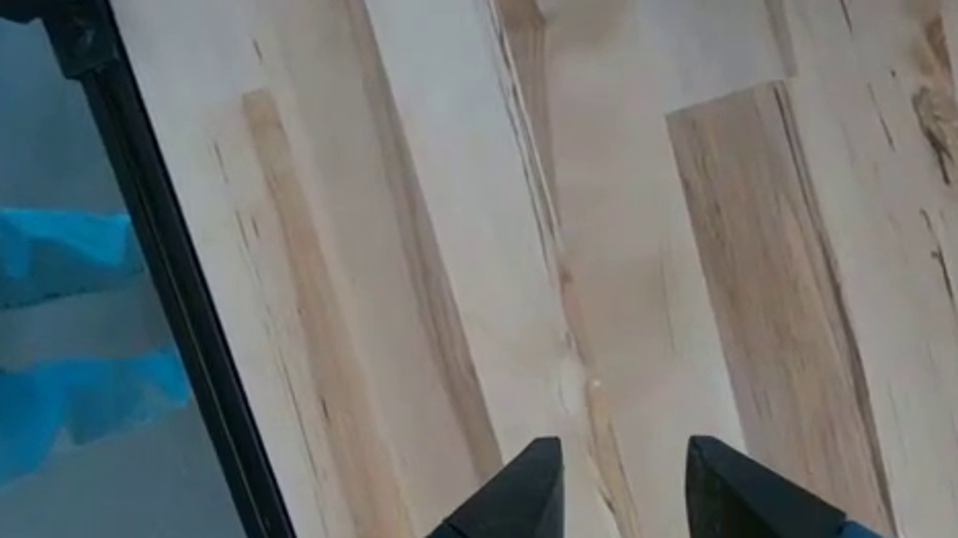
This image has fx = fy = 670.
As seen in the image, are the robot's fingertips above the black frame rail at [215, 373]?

no

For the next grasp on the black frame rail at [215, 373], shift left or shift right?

left

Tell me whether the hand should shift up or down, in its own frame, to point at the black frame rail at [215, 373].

down

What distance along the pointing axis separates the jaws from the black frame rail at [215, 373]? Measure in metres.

0.15 metres

